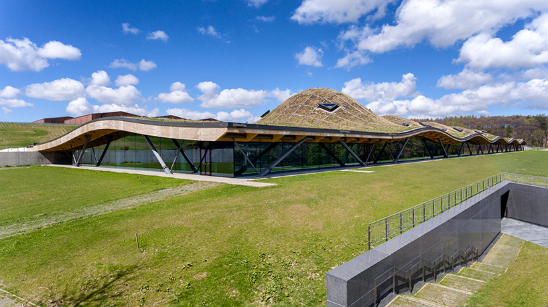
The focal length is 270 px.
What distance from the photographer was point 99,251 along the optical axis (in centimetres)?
786

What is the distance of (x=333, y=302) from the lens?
5680mm

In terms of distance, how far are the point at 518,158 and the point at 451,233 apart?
5277 centimetres

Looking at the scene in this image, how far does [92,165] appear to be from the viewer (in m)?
37.7

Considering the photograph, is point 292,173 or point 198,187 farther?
point 292,173

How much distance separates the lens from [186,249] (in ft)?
26.0

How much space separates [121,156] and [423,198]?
32195mm

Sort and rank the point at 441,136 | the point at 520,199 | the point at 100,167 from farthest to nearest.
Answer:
the point at 441,136, the point at 100,167, the point at 520,199

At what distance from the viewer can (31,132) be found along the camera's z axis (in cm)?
6806

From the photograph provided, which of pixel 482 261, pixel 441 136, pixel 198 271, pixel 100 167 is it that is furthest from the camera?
pixel 441 136

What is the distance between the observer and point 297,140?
24.9 meters

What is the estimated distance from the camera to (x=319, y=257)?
7.62 meters

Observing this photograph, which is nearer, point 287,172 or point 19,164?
point 287,172

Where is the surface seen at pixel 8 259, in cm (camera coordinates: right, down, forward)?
(-739, 295, 745)

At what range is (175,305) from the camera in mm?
5574

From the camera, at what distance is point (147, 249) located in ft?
26.2

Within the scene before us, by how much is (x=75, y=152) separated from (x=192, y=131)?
103ft

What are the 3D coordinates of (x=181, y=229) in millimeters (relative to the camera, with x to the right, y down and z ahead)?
(-3284, 2722, 9547)

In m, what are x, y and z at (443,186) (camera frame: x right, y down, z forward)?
(11.48, 2.23, 18.17)

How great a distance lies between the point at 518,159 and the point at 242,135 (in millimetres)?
50150

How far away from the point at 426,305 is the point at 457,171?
26.4m

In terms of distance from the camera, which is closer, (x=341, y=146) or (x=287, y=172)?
(x=287, y=172)

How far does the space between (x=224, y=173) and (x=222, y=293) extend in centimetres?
1757
